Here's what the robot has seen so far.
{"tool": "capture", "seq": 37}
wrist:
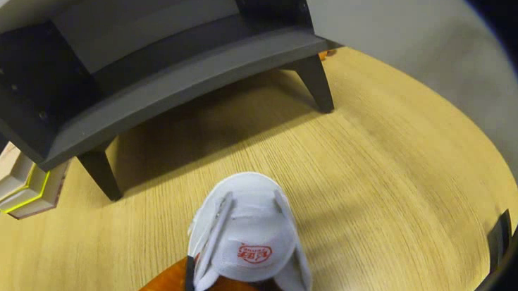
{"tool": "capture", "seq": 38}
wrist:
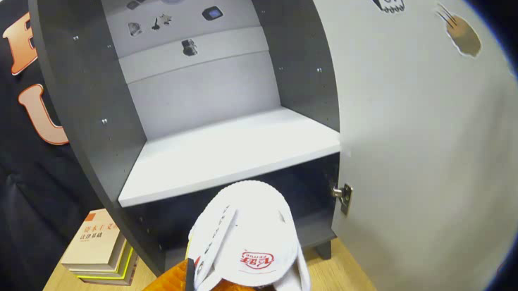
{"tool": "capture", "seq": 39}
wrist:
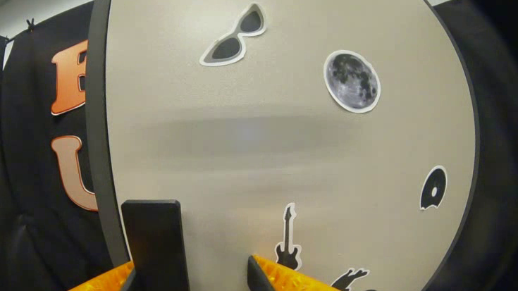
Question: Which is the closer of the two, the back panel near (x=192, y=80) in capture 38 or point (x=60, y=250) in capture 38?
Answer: the back panel near (x=192, y=80) in capture 38

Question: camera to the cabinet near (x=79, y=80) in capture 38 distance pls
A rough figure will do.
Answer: approximately 232 millimeters

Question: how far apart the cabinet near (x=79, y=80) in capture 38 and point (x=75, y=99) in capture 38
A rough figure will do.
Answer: approximately 45 millimeters

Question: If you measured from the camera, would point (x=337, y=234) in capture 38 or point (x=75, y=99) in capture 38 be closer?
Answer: point (x=75, y=99) in capture 38

